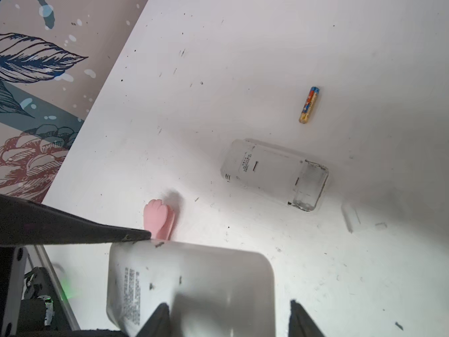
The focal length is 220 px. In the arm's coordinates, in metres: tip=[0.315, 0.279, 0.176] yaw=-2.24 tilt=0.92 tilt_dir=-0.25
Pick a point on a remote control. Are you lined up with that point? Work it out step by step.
Remote control: pixel (206, 272)
Going straight down, the gripper lands at: (228, 313)
Gap right in the picture: about -0.001 m
Gap up in the picture: about 0.016 m
Picture right, in the arm's axes = (cos(yaw), sin(yaw)) = (cos(-2.24), sin(-2.24)) = (-0.620, -0.784)
Picture up, in the arm's axes = (-sin(yaw), cos(yaw)) = (0.784, -0.620)
Move = gap right * picture right + gap up * picture up = -0.001 * (-0.620, -0.784) + 0.016 * (0.784, -0.620) = (0.013, -0.009) m
Goal = tip + move = (0.315, 0.279) + (0.013, -0.009) = (0.328, 0.270) m
Distance to move = sqrt(0.013^2 + (-0.009)^2) = 0.016 m
Lined up (within 0.02 m)? 0.016 < 0.02, so yes
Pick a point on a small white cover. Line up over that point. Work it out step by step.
Small white cover: pixel (351, 217)
Going straight down, the gripper lands at: (228, 313)
Gap right in the picture: about 0.055 m
Gap up in the picture: about 0.064 m
Picture right, in the arm's axes = (cos(yaw), sin(yaw)) = (cos(-2.24), sin(-2.24)) = (-0.620, -0.784)
Picture up, in the arm's axes = (-sin(yaw), cos(yaw)) = (0.784, -0.620)
Move = gap right * picture right + gap up * picture up = 0.055 * (-0.620, -0.784) + 0.064 * (0.784, -0.620) = (0.016, -0.083) m
Goal = tip + move = (0.315, 0.279) + (0.016, -0.083) = (0.331, 0.196) m
Distance to move = sqrt(0.016^2 + (-0.083)^2) = 0.085 m
Lined up already (within 0.02 m)? 0.085 >= 0.02, so no
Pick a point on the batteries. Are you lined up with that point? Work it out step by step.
Batteries: pixel (309, 105)
Going straight down, the gripper lands at: (228, 313)
Gap right in the picture: about 0.032 m
Gap up in the picture: about 0.193 m
Picture right, in the arm's axes = (cos(yaw), sin(yaw)) = (cos(-2.24), sin(-2.24)) = (-0.620, -0.784)
Picture up, in the arm's axes = (-sin(yaw), cos(yaw)) = (0.784, -0.620)
Move = gap right * picture right + gap up * picture up = 0.032 * (-0.620, -0.784) + 0.193 * (0.784, -0.620) = (0.131, -0.145) m
Goal = tip + move = (0.315, 0.279) + (0.131, -0.145) = (0.446, 0.134) m
Distance to move = sqrt(0.131^2 + (-0.145)^2) = 0.195 m
Lined up (within 0.02 m)? 0.195 >= 0.02, so no
